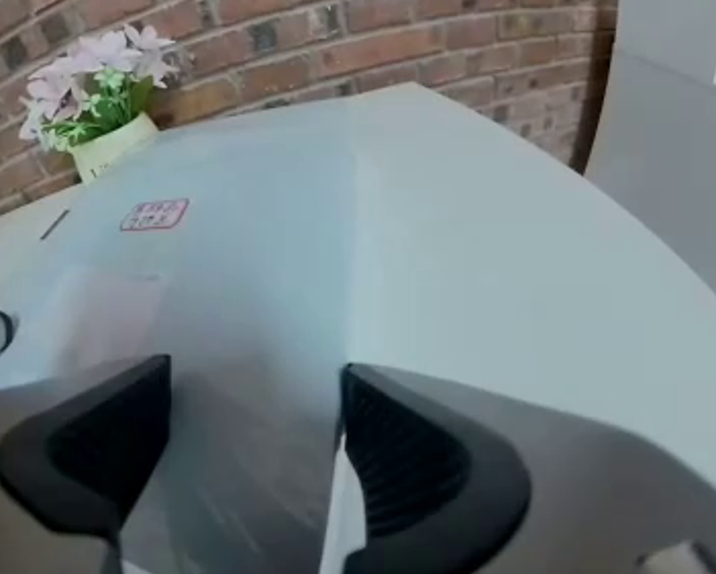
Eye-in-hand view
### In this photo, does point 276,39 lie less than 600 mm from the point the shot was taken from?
yes

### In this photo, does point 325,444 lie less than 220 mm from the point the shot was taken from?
yes

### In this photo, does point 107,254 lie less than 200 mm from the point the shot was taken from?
yes

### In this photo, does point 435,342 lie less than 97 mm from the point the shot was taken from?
no

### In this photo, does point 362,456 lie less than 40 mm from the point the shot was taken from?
no

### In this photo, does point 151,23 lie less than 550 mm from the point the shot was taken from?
yes

